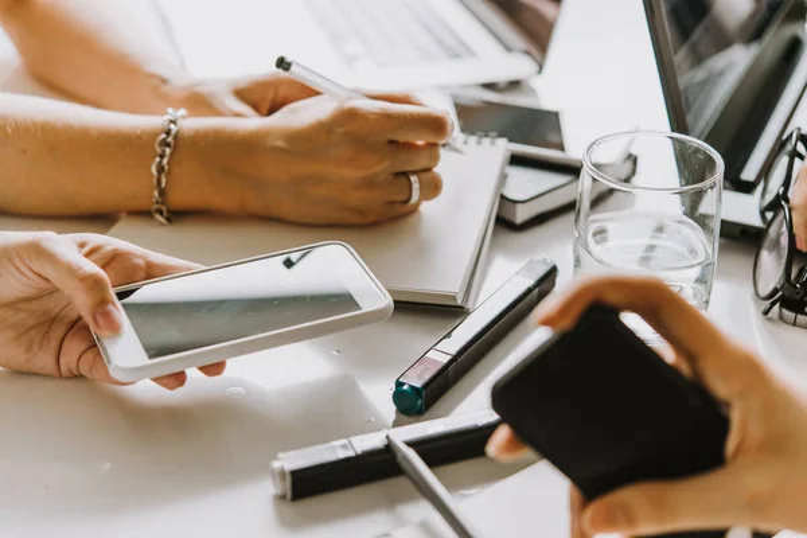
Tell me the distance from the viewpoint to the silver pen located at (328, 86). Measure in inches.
Estimated at 28.7 inches.
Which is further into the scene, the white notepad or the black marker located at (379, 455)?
The white notepad, I'd say.
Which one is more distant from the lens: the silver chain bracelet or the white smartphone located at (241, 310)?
It would be the silver chain bracelet.
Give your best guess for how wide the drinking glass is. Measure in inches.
Probably around 2.8 inches.
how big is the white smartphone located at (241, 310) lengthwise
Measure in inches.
Estimated 4.9 inches.
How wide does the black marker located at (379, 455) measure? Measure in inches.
Probably around 0.7 inches.
